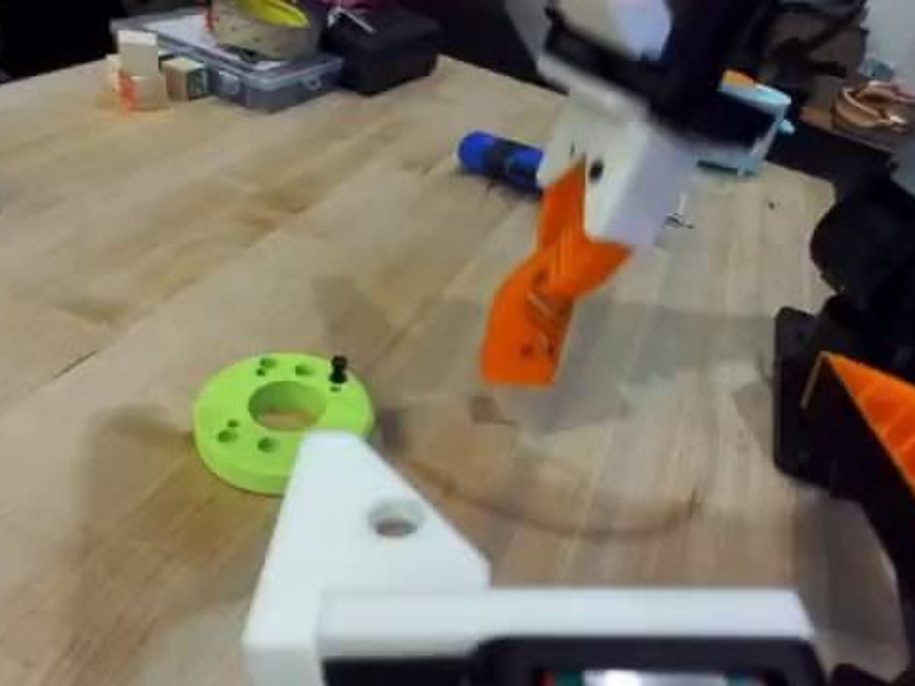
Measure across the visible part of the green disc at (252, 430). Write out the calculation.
Real size ≈ 7.4 cm
Opposite edges: (204, 462), (328, 381)
Size in pixels = √((328 - 204)² + (462 - 381)²) = 148 px
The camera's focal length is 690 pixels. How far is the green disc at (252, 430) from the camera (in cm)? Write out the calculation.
Distance = focal length · real size / size in pixels = 690 · 7.4 / 148 = 34.5 cm
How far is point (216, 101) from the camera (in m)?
0.675
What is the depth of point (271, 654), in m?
0.093
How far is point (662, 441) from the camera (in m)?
0.422
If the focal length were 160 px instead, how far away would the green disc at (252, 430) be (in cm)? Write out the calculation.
Distance = focal length · real size / size in pixels = 160 · 7.4 / 148 = 8.0 cm
